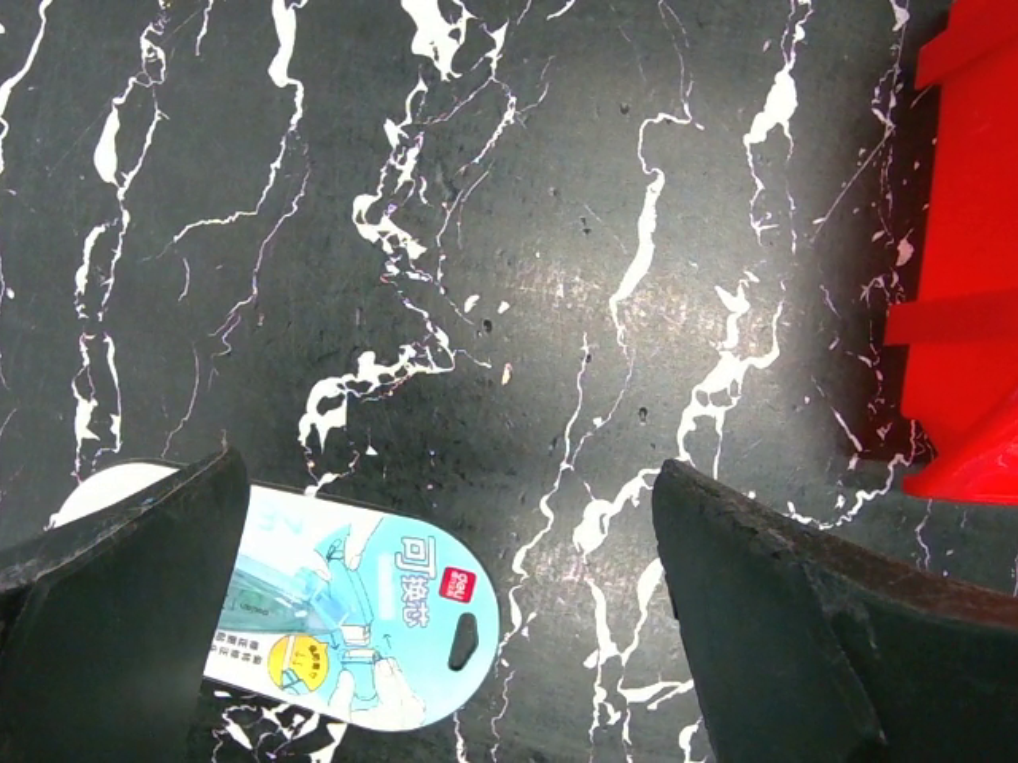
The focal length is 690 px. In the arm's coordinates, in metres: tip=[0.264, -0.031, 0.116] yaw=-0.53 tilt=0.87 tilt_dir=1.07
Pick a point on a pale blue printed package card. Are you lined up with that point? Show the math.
Pale blue printed package card: pixel (357, 584)
Where the gripper would land if it went straight down: (457, 435)
Offset right in the picture ≈ -0.036 m
Offset up in the picture ≈ -0.055 m
Picture right, in the arm's axes = (cos(yaw), sin(yaw)) = (cos(-0.53), sin(-0.53)) = (0.863, -0.506)
Picture up, in the arm's axes = (-sin(yaw), cos(yaw)) = (0.506, 0.863)
Move = offset right × picture right + offset up × picture up = -0.036 × (0.863, -0.506) + (-0.055) × (0.506, 0.863) = (-0.059, -0.029) m
Goal = tip + move = (0.264, -0.031) + (-0.059, -0.029) = (0.205, -0.060) m
Length of the move = √((-0.059)² + (-0.029)²) = 0.066 m
Lined up (within 0.02 m)? 0.066 ≥ 0.02, so no
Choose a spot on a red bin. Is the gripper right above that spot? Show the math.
Red bin: pixel (1017, 329)
Where the gripper would land if it went straight down: (457, 435)
Offset right in the picture ≈ 0.147 m
Offset up in the picture ≈ 0.033 m
Picture right, in the arm's axes = (cos(yaw), sin(yaw)) = (cos(-0.53), sin(-0.53)) = (0.863, -0.506)
Picture up, in the arm's axes = (-sin(yaw), cos(yaw)) = (0.506, 0.863)
Move = offset right × picture right + offset up × picture up = 0.147 × (0.863, -0.506) + 0.033 × (0.506, 0.863) = (0.144, -0.046) m
Goal = tip + move = (0.264, -0.031) + (0.144, -0.046) = (0.408, -0.077) m
Length of the move = √(0.144² + (-0.046)²) = 0.151 m
Lined up (within 0.02 m)? 0.151 ≥ 0.02, so no
